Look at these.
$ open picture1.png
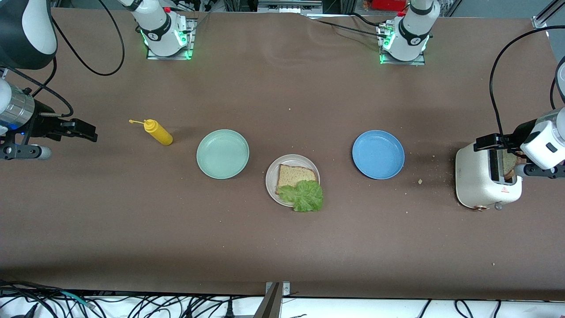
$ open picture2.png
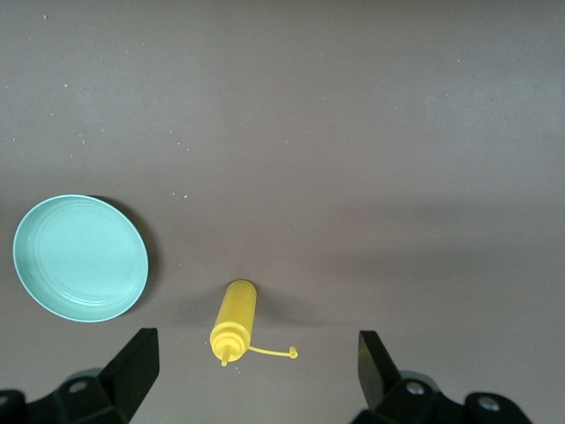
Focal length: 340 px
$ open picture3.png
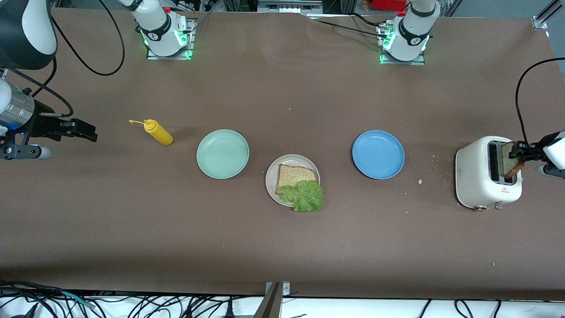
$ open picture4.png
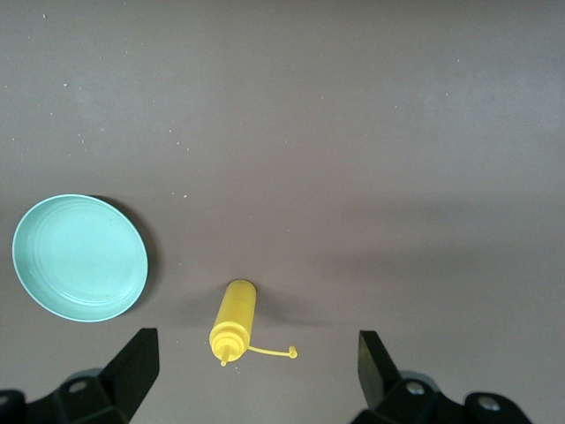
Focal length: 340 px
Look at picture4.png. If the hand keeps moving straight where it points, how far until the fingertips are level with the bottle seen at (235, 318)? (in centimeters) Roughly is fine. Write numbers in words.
Twenty-three centimetres
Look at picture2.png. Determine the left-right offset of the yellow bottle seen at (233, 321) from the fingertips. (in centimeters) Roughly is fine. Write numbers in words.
Left: five centimetres
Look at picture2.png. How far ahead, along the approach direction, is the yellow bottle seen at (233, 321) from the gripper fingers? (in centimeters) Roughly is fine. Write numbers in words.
Twenty-two centimetres
